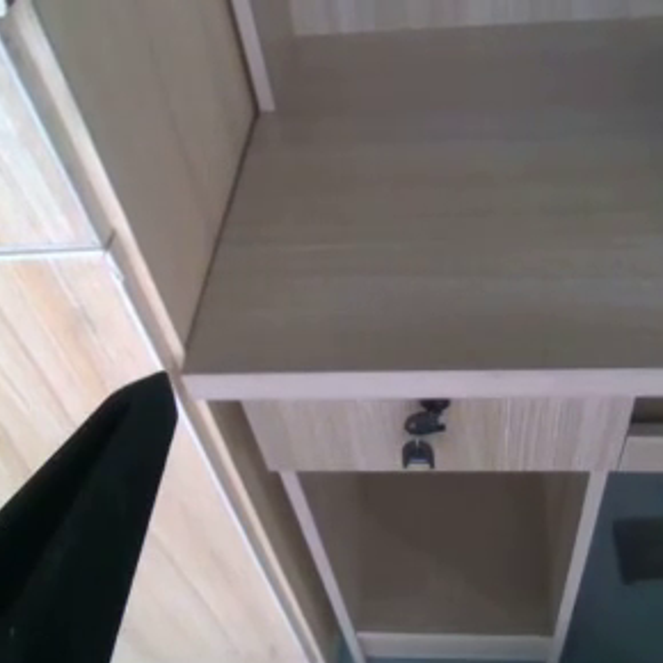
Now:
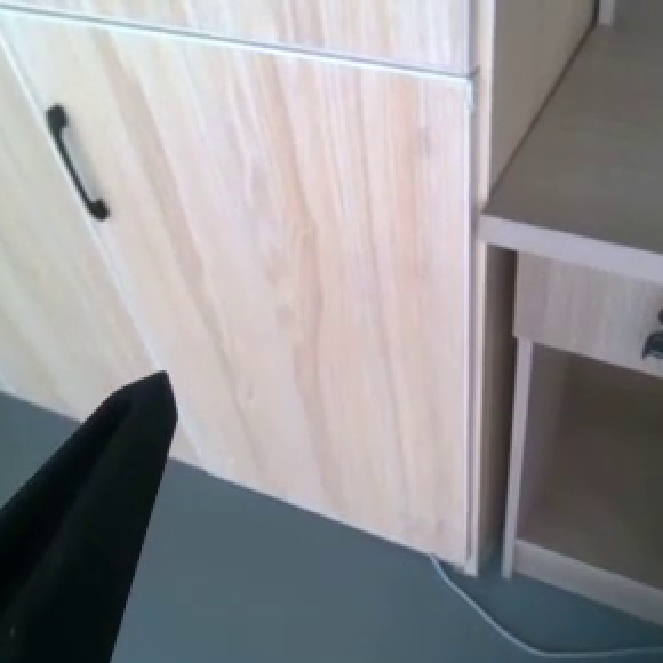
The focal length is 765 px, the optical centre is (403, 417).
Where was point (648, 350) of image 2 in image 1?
[407, 458]
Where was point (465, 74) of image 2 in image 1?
[98, 245]
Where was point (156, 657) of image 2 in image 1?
out of view
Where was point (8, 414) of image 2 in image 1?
out of view
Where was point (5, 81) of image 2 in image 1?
out of view
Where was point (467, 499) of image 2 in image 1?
[289, 624]
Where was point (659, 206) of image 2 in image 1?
[370, 314]
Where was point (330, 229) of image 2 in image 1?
[20, 424]
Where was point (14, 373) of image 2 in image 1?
out of view
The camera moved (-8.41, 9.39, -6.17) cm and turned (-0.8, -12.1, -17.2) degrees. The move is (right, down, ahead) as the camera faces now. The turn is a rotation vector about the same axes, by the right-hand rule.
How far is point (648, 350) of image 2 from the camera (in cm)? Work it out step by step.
Match in image 1: (407, 458)
Lens distortion: small
Without the rotation = (407, 458) rotated by (0.8, 12.1, 17.2) degrees = (558, 472)
Parallax in y = 472 - 350 = 122 px
Pixels from centre = 472 - 417 = 55 px
Depth = (focal length · move down - pixels from centre · move ahead) / parallax = (765 · 9.39 - 55 · (-6.17)) / 122 = (7183.35 - (-339.35)) / 122 = 7522.7 / 122 = 61.7 cm
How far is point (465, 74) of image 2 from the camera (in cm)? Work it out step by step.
Match in image 1: (98, 245)
Lens distortion: small
Without the rotation = (98, 245) rotated by (0.8, 12.1, 17.2) degrees = (332, 188)
Parallax in x = 332 - 465 = -133 px
Pixels from centre = 332 - 403 = -71 px
Depth = (focal length · move right - pixels from centre · move ahead) / parallax = (765 · (-8.41) - (-71) · (-6.17)) / (-133) = (-6433.65 - 438.07) / (-133) = -6871.72 / (-133) = 51.7 cm
